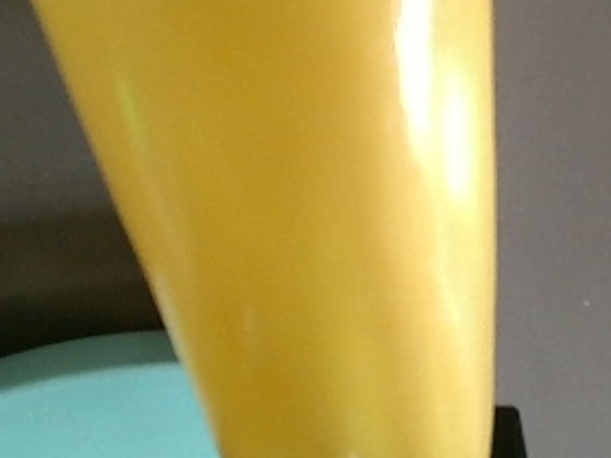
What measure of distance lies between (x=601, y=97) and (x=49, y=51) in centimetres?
12.8

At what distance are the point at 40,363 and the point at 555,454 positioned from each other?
0.628ft

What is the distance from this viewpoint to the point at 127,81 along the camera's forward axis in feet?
0.228

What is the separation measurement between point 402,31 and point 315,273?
0.024 meters

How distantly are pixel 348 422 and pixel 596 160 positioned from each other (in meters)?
0.151

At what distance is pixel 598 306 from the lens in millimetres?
258

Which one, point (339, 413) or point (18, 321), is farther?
point (18, 321)

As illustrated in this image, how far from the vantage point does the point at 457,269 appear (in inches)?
3.41

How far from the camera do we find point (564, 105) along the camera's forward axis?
0.204 metres

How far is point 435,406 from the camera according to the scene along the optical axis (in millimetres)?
94

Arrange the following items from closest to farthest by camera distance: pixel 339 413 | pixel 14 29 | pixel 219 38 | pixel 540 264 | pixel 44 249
pixel 219 38, pixel 339 413, pixel 14 29, pixel 44 249, pixel 540 264

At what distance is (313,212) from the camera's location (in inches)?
2.94

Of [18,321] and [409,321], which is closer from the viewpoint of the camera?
[409,321]

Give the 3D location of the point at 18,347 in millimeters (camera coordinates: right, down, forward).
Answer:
(-69, 28, 225)

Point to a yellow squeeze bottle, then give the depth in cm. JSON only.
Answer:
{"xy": [302, 169], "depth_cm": 7.2}

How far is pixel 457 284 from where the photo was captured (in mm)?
88

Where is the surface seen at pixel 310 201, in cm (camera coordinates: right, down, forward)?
(0.1, -0.2, 7.4)

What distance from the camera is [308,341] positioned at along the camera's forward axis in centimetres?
8.4
